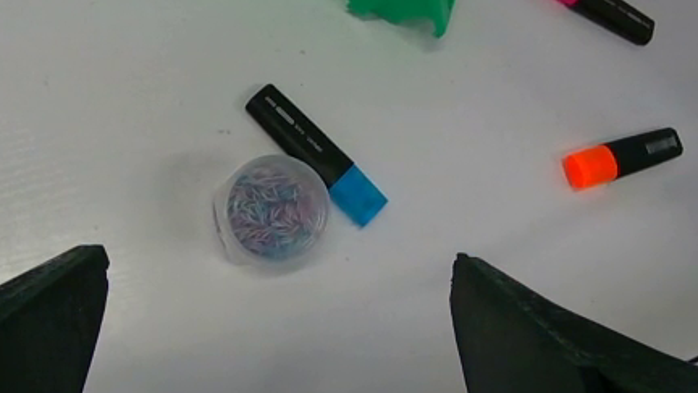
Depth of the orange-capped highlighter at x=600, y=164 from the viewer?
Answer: 44.4 cm
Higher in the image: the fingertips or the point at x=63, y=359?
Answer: the fingertips
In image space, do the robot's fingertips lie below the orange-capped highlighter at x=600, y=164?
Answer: yes
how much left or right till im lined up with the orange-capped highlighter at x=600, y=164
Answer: right by 21.5 cm
